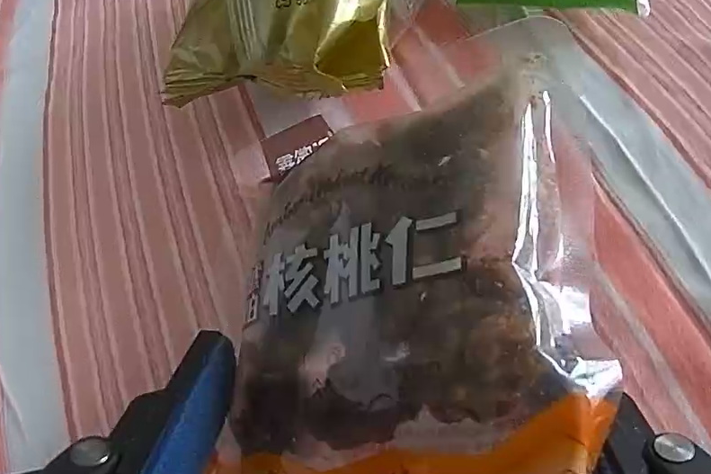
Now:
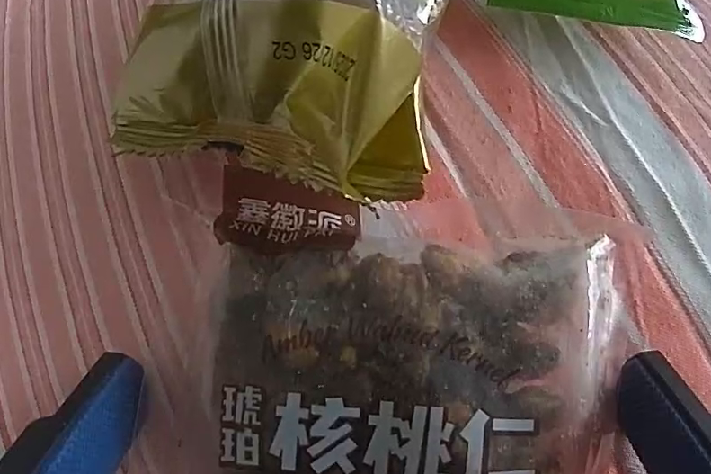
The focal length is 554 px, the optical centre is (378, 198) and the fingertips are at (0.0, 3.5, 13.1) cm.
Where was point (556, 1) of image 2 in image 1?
out of view
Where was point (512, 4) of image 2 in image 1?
[479, 0]
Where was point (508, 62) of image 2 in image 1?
[480, 49]
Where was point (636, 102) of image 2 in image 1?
[593, 70]
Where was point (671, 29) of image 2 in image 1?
[621, 8]
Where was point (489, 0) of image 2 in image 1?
out of view
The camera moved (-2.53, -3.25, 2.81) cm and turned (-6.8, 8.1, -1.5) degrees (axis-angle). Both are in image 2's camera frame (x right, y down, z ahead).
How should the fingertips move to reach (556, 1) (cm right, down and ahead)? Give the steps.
In image 1: out of view, so can't triangulate
Depth by eye ~ 14.4 cm
Right of the camera ~ 5.0 cm
Down from the camera ~ -5.6 cm
Offset = (right, down, depth) - fingertips = (5.0, -5.6, 14.4) - (0.0, 3.5, 13.1) = (5.0, -9.1, 1.3) cm
Would closing now pinch that exact spot? no
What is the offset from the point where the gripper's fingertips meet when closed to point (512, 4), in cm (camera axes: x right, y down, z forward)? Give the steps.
In image 1: (479, 0)
Lens distortion: large, but it has little effect on this depth
With the camera's turn undone = (479, 0) rotated by (6.8, -8.1, 1.5) degrees = (409, -72)
Disparity in x = 409 - 512 = -103 px
Pixels from centre = 409 - 378 = 31 px
Depth = (focal length * move right - pixels from centre * move ahead) / disparity = (554 * (-2.53) - 31 * 2.81) / (-103) = (-1401.62 - 87.11) / (-103) = -1488.73 / (-103) = 14.5 cm
Right of the camera ~ 3.8 cm
Down from the camera ~ -5.4 cm
Offset = (right, down, depth) - fingertips = (3.8, -5.4, 14.5) - (0.0, 3.5, 13.1) = (3.8, -8.9, 1.4) cm
Would closing now pinch that exact spot? no
